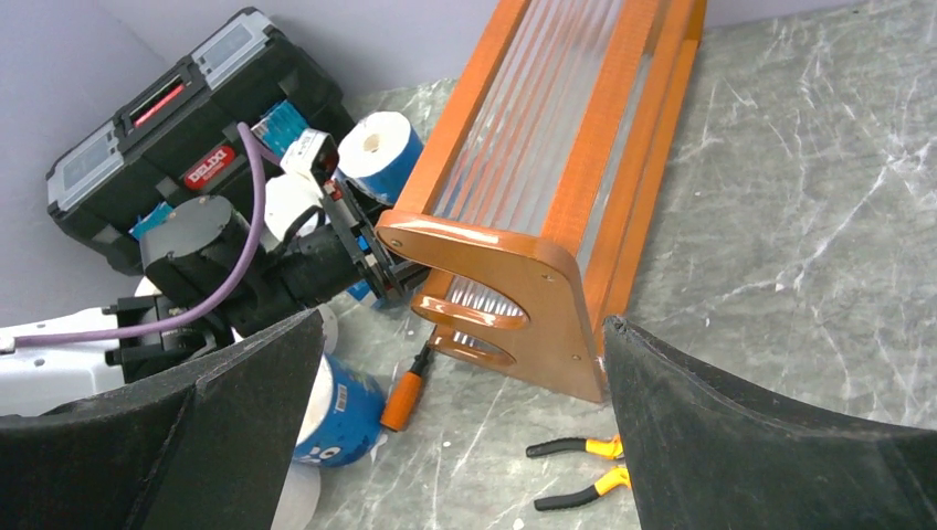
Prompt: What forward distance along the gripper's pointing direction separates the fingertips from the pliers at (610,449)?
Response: About 7 centimetres.

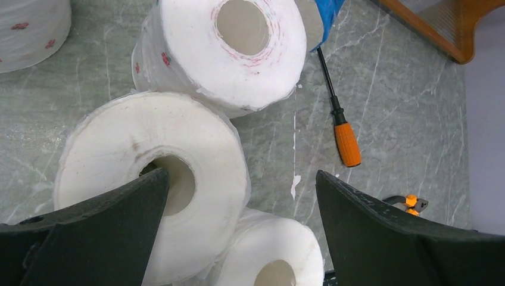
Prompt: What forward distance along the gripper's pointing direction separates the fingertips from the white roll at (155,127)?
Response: About 2 centimetres.

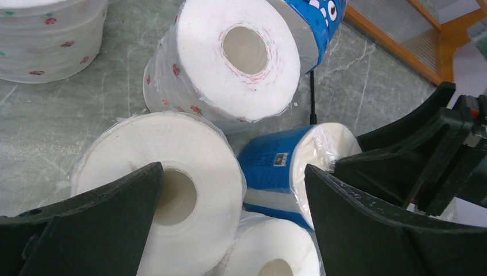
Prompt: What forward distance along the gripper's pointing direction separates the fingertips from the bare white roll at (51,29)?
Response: About 6 centimetres.

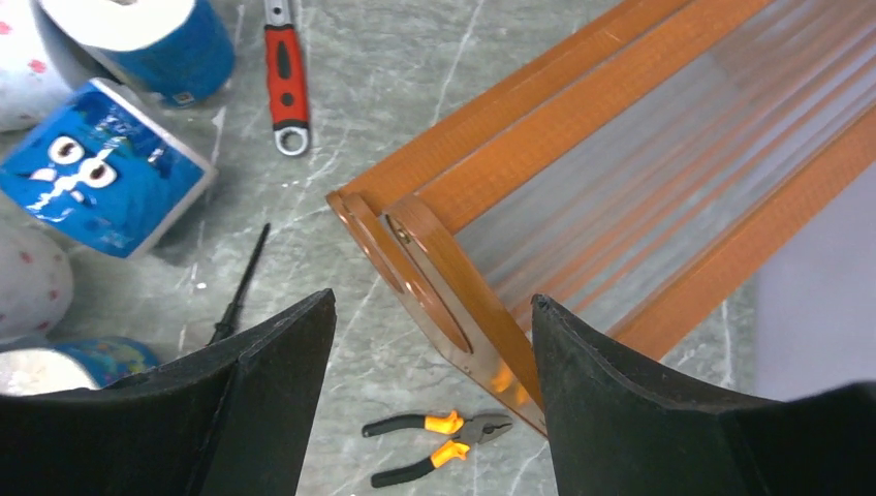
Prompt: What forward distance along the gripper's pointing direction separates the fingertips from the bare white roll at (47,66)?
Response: About 23 centimetres.

